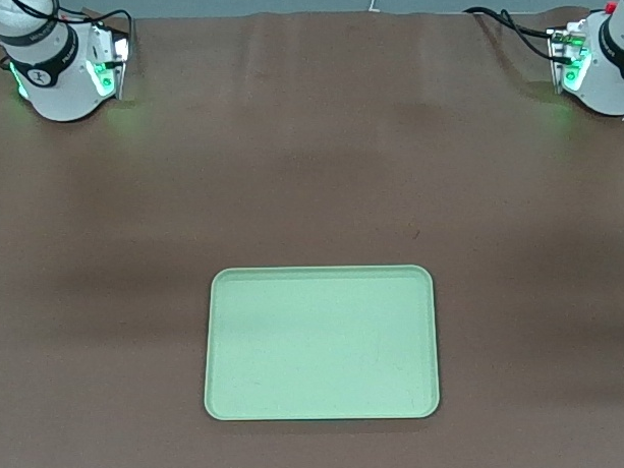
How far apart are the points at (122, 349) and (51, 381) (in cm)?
12.6
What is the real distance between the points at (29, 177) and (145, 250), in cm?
28.0
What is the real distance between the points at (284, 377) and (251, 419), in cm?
8.6
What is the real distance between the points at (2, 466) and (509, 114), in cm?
109.5
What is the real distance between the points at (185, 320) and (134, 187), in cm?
29.2
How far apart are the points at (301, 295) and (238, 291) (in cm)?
11.1
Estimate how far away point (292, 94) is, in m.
1.309
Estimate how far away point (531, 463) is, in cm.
106.1
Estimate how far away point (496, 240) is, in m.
1.200
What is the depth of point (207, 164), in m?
1.264
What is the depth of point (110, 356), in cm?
113.6
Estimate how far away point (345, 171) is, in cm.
125.0
